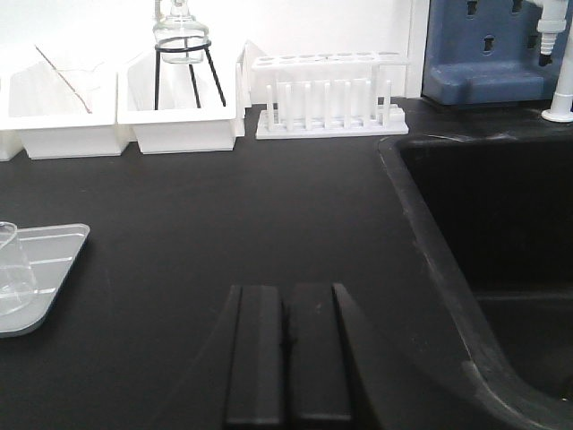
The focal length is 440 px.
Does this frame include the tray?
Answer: Yes.
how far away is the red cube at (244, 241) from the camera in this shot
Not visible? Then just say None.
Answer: None
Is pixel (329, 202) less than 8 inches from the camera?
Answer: No.
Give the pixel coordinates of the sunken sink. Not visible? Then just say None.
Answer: (501, 260)
